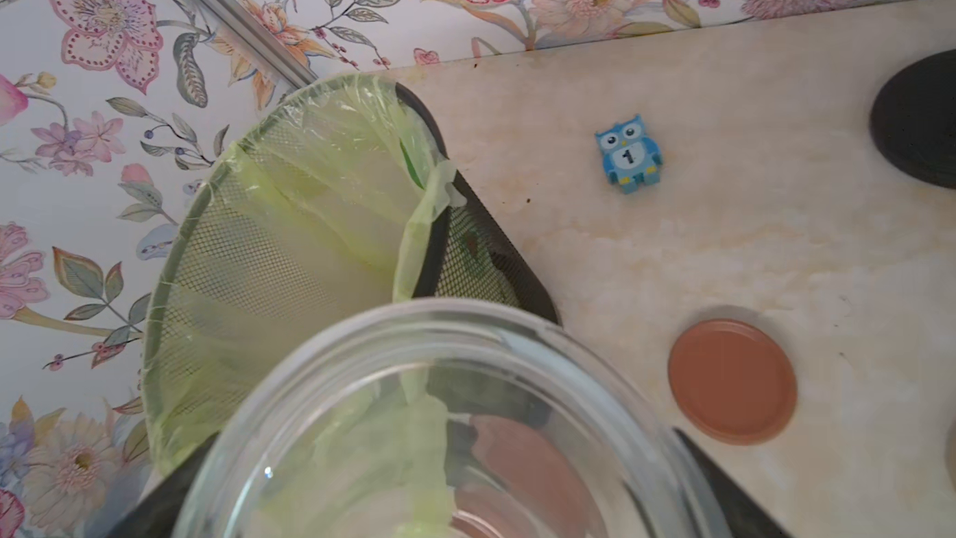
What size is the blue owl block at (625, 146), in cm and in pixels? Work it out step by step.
True span ≈ 6.6 cm
Opposite edges: (616, 125), (643, 184)
Apparent span = √((643 − 616)² + (184 − 125)²) = 65 px
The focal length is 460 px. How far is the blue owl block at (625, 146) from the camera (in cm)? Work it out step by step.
Depth = focal length × true span ÷ apparent span = 460 × 6.6 ÷ 65 = 46.7 cm
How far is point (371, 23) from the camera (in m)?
0.667
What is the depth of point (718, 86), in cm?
45.8
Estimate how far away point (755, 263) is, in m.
0.378
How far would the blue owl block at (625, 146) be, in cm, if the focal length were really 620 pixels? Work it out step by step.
Depth = focal length × true span ÷ apparent span = 620 × 6.6 ÷ 65 = 63.0 cm
